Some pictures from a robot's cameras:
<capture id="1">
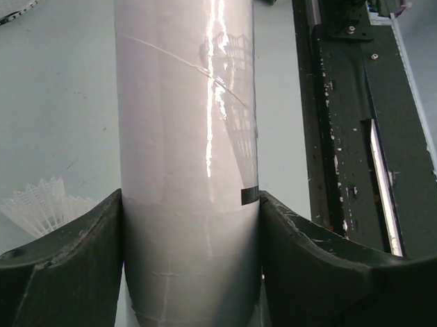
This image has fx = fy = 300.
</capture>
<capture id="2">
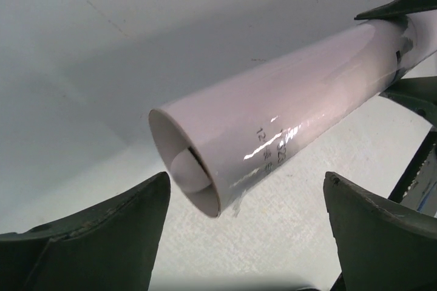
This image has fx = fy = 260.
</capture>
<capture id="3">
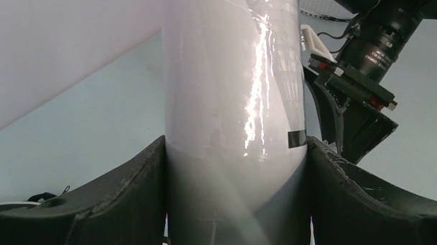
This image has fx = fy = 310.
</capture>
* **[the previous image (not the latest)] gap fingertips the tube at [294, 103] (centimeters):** 5.0
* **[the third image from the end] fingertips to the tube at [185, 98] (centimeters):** 6.0
